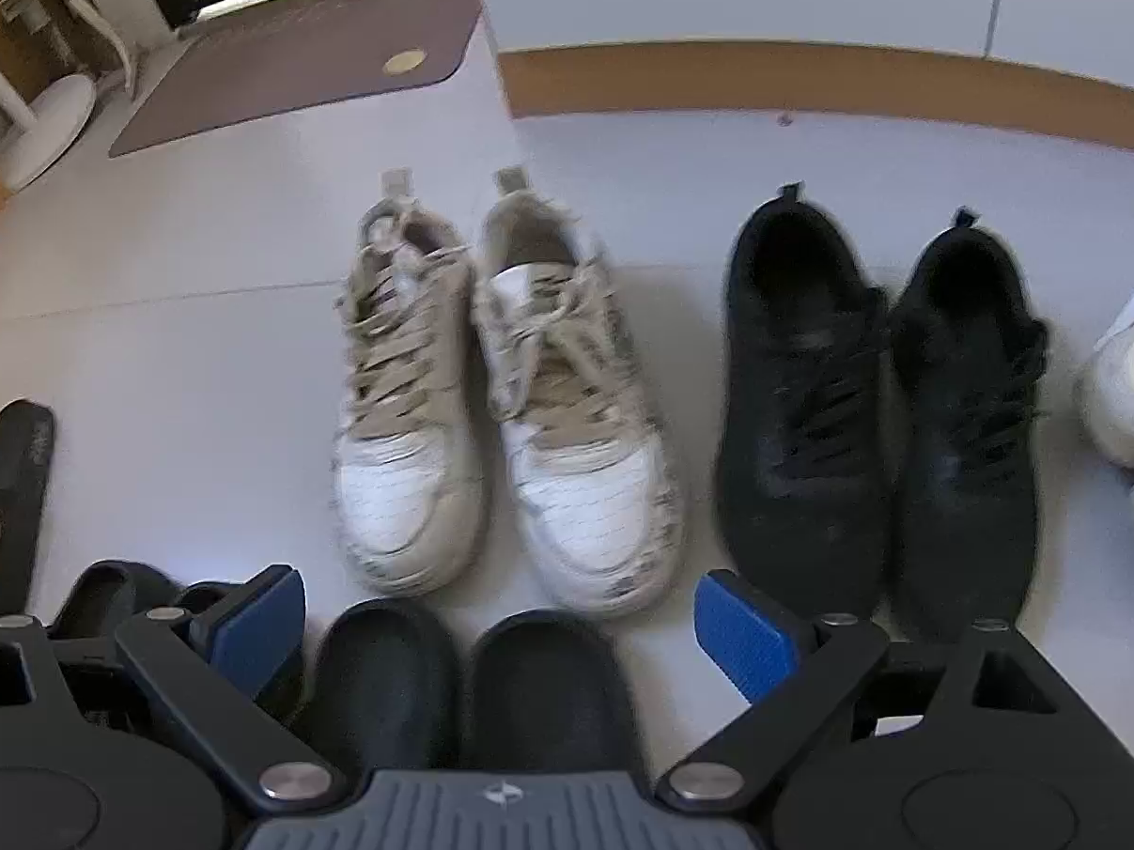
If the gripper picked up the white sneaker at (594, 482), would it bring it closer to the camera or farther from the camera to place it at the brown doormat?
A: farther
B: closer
A
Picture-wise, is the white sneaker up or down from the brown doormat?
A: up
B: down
B
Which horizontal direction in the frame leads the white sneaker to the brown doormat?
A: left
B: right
A
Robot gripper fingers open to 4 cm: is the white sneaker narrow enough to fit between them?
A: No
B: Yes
A
